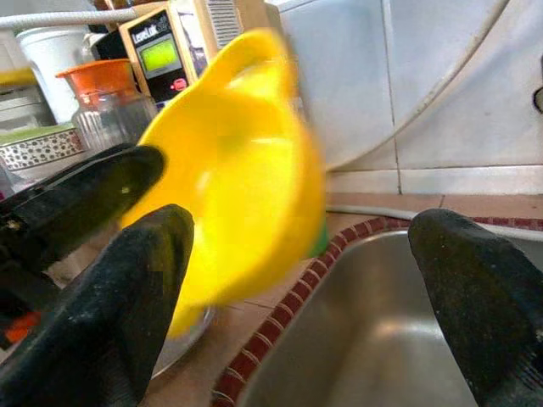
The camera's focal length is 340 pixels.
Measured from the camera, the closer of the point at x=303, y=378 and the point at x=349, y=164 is the point at x=303, y=378.
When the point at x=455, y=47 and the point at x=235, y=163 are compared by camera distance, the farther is the point at x=455, y=47.
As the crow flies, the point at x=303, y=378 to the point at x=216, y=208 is 22.6 cm.
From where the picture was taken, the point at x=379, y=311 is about 42.5 cm away.
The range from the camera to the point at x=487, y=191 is 41.7 cm.
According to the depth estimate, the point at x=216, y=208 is 17.5 cm from the camera.
